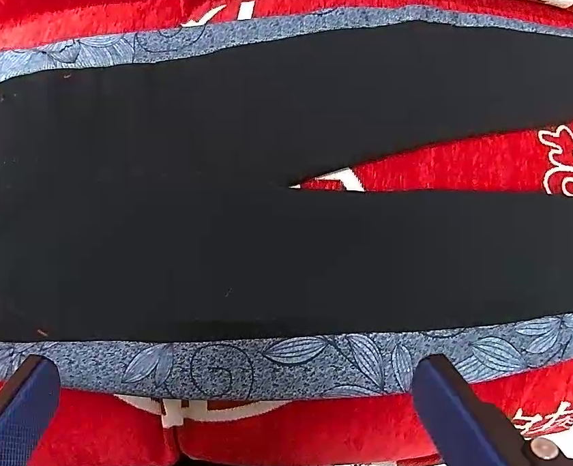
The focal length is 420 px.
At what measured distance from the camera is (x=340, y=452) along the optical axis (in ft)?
1.200

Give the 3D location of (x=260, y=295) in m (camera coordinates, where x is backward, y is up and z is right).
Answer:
(-0.352, -0.053, -0.021)

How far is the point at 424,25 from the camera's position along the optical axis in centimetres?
42.4

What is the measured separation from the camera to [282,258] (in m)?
0.359

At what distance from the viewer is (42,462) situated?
0.349 metres

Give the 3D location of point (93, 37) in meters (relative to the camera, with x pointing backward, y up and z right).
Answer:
(-0.420, 0.235, -0.223)

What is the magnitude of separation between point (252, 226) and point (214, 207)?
0.038 metres

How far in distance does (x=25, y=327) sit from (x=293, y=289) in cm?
25.2

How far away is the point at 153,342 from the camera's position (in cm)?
34.1

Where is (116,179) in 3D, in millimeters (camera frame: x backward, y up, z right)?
(-370, 52, -160)

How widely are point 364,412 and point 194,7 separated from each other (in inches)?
19.98

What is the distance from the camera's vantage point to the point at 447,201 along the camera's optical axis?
378mm

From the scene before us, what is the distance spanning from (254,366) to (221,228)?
12.3 cm

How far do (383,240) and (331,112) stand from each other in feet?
0.440

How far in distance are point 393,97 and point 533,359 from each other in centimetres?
29.5

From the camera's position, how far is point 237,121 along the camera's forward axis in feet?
1.285

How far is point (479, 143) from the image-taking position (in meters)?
0.400

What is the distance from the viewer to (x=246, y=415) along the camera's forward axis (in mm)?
364
